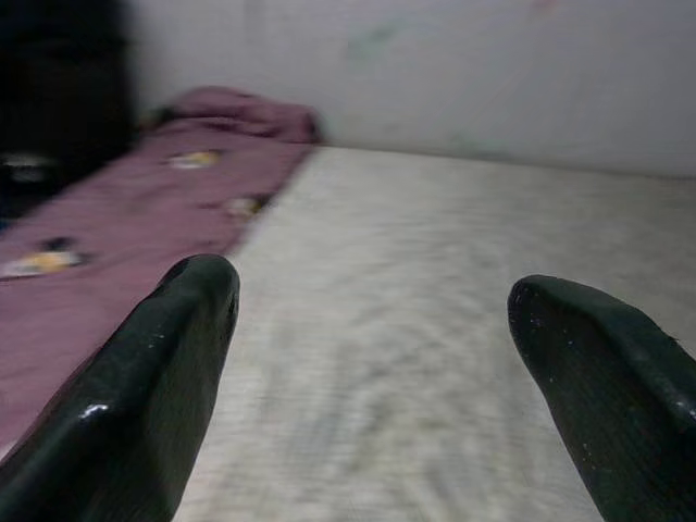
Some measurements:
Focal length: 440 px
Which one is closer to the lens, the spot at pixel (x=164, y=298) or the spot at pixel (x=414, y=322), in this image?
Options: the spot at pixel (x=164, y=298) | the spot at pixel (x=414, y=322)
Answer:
the spot at pixel (x=164, y=298)
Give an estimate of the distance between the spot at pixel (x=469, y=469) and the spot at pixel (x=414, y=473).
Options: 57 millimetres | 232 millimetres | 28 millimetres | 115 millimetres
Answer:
57 millimetres
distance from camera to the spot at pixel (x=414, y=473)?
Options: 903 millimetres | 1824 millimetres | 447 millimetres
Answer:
447 millimetres
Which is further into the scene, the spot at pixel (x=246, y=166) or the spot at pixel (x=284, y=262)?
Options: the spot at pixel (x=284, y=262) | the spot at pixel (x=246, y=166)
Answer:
the spot at pixel (x=246, y=166)
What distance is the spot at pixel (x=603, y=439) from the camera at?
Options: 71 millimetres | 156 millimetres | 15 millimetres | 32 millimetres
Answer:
71 millimetres
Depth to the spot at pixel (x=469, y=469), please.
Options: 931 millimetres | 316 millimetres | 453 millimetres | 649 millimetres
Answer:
453 millimetres
